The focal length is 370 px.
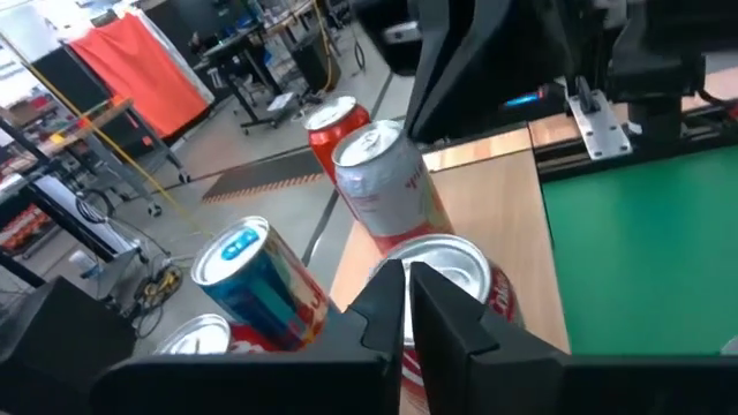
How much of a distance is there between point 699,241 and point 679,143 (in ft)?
0.51

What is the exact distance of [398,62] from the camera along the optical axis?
0.25 metres

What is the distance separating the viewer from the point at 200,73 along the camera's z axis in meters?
4.83

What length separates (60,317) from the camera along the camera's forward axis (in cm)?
186.1

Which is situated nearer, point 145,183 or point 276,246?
point 276,246

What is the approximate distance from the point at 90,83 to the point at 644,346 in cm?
508.2

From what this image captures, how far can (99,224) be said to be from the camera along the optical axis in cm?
278.8

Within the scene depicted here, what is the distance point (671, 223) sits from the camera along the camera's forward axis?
1.358 feet

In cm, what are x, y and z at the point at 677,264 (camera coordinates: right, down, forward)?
(31.2, 5.5, 37.8)

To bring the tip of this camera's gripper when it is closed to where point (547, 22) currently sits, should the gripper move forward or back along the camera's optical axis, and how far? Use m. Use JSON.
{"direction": "forward", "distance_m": 0.040}

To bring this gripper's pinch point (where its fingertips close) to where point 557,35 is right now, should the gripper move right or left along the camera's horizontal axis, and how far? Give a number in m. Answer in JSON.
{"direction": "right", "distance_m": 0.066}

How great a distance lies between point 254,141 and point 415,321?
410.8 cm

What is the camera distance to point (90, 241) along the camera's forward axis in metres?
2.81

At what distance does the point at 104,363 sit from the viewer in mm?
1957

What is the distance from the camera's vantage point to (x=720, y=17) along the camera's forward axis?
0.14 metres

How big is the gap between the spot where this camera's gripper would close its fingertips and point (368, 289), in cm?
2.8

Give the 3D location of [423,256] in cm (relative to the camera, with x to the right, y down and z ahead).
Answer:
(2.2, 1.9, 16.0)

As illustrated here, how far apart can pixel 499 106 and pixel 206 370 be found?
161 mm

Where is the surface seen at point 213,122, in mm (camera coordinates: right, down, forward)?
(-2182, -1215, 5124)

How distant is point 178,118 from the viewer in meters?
4.67

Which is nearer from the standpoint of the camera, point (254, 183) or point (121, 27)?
point (254, 183)

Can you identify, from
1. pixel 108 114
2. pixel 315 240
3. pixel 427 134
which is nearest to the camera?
pixel 427 134

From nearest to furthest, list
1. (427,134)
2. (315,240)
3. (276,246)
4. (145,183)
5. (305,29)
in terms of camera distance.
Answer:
(427,134)
(276,246)
(315,240)
(145,183)
(305,29)

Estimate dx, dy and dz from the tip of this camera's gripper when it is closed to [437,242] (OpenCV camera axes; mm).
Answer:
(18, -5, 51)

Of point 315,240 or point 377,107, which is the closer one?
point 315,240

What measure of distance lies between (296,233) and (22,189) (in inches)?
75.34

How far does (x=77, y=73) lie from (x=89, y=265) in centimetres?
231.0
